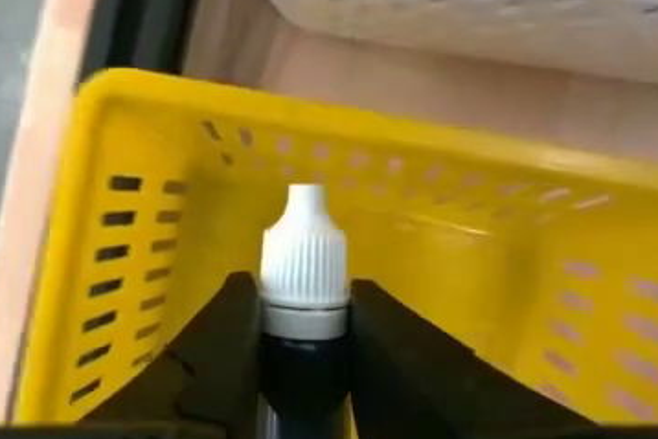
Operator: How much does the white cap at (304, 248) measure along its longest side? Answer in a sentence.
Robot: My estimate is 3 cm.
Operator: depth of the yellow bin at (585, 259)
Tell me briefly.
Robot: Close to 12 cm.
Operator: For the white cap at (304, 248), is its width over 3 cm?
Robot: no
